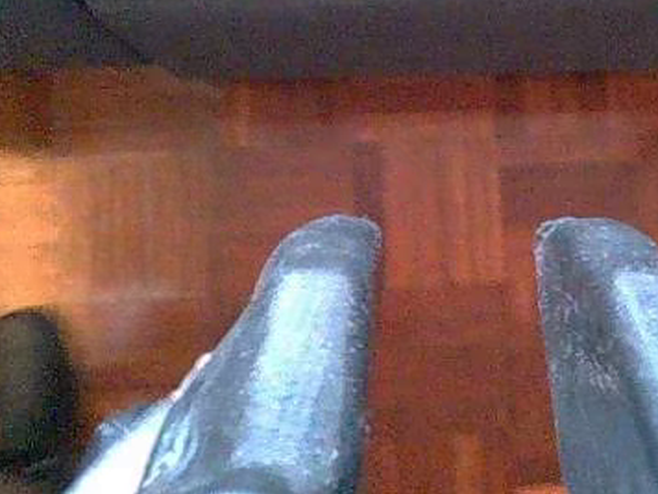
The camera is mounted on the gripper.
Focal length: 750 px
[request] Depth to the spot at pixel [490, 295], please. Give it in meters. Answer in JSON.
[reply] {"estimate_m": 0.735}
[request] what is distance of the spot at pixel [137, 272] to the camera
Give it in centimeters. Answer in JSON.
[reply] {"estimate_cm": 75.5}
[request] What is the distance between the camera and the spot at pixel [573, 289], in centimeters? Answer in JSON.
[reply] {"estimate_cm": 8.2}
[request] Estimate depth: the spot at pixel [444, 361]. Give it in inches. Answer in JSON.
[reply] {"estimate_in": 29.1}
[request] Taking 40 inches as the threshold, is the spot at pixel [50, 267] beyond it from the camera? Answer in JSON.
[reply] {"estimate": false}
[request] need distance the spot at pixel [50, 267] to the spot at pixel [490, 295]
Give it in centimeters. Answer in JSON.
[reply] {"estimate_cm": 43.2}
